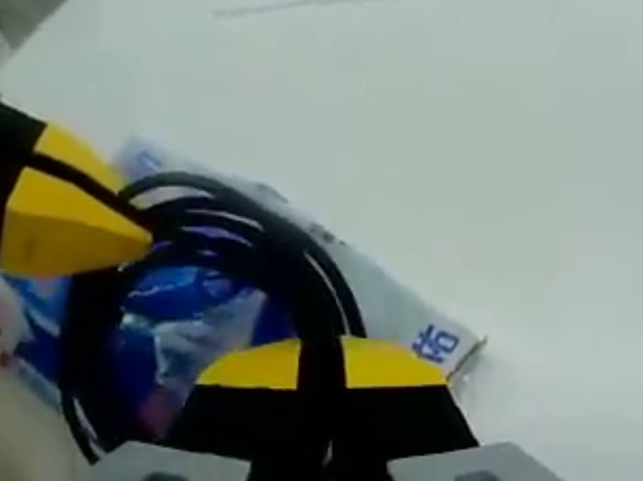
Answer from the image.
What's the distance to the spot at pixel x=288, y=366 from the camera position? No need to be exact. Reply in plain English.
Its depth is about 10 centimeters.
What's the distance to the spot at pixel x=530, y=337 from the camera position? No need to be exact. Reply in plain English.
Its depth is about 15 centimeters.
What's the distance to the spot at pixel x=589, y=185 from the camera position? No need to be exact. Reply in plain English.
Its depth is about 17 centimeters.
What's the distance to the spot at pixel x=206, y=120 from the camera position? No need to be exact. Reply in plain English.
Its depth is about 28 centimeters.
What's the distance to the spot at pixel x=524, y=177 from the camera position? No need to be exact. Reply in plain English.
Its depth is about 19 centimeters.
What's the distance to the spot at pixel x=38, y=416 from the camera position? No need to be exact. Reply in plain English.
Its depth is about 20 centimeters.
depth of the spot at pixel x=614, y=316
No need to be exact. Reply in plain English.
14 centimeters from the camera.
